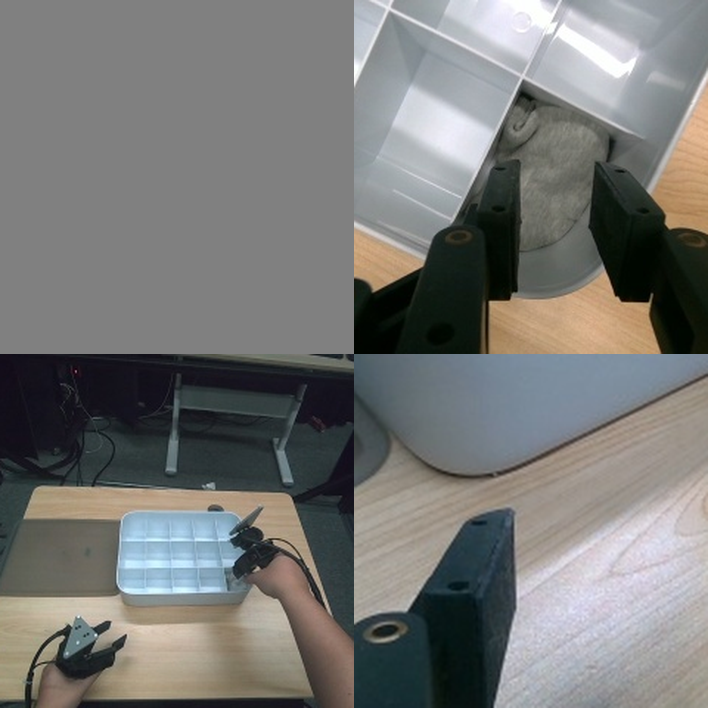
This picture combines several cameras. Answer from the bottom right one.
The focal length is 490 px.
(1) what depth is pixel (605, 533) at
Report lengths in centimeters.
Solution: The camera is 17.0 cm from pixel (605, 533).
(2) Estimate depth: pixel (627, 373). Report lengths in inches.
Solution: It's 7.5 in away.
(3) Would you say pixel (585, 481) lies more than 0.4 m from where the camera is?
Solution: Nope
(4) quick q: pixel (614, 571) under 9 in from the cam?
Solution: Yep
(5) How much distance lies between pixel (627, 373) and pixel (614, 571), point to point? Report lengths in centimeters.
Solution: That's roughly 8.2 cm.
